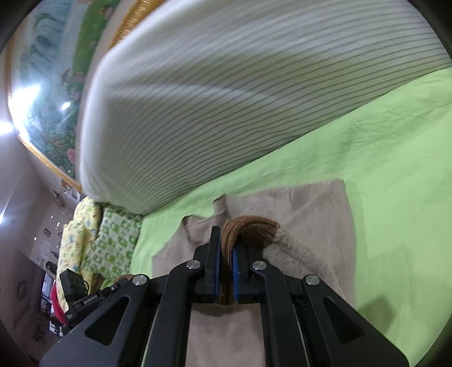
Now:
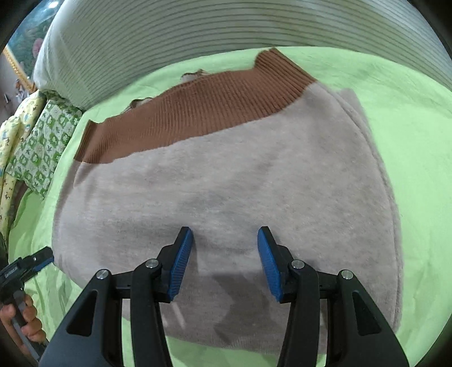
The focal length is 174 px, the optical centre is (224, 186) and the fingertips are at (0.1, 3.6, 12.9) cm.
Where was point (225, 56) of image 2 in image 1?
[239, 173]
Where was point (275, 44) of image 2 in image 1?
[272, 147]
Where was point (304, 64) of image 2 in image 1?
[298, 164]
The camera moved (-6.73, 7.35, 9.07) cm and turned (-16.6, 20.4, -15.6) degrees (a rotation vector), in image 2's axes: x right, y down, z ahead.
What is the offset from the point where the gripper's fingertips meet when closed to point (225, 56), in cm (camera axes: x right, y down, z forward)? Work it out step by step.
In image 1: (239, 173)
Lens distortion: too large to triangulate
Depth by eye: about 21.0 cm
Right of the camera: about 0.2 cm
Down from the camera: about -19.9 cm
From the fingertips = (right, down, depth) - fingertips = (0.2, -19.9, 21.0) - (0.1, 3.6, 12.9) = (0.1, -23.5, 8.1) cm
Between the fingers? no
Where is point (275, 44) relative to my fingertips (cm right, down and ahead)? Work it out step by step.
In image 1: (272, 147)
Lens distortion: too large to triangulate
Depth by eye: about 18.8 cm
Right of the camera: about 7.7 cm
Down from the camera: about -21.6 cm
From the fingertips = (right, down, depth) - fingertips = (7.7, -21.6, 18.8) - (0.1, 3.6, 12.9) = (7.6, -25.2, 5.9) cm
Between the fingers? no
